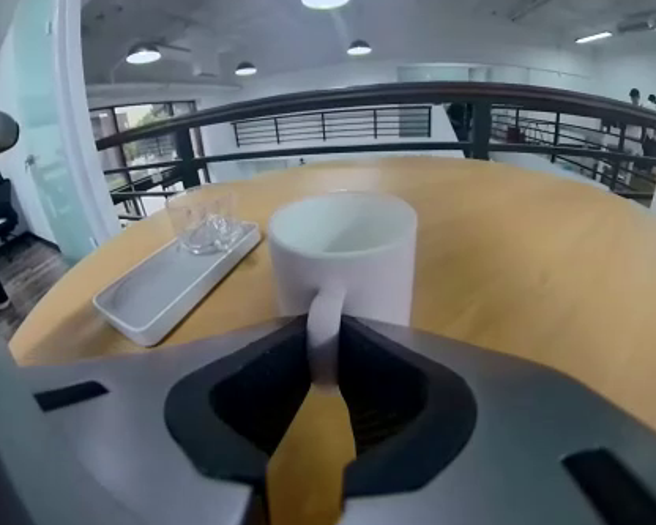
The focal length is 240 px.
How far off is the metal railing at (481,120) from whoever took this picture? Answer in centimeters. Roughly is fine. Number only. 66
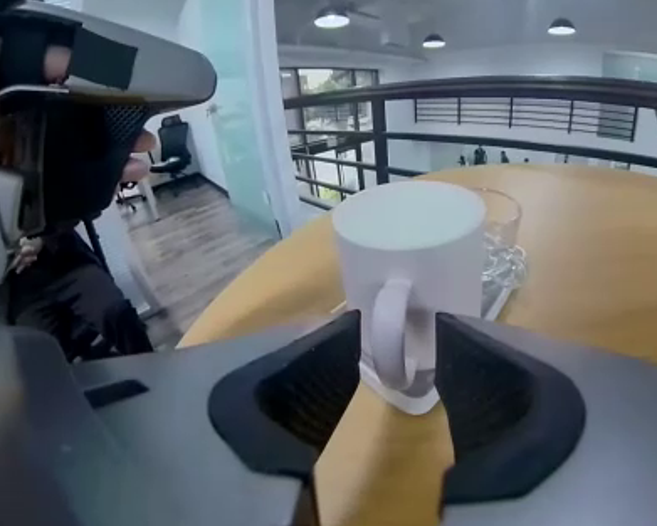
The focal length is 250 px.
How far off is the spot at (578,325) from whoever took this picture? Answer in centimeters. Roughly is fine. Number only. 14
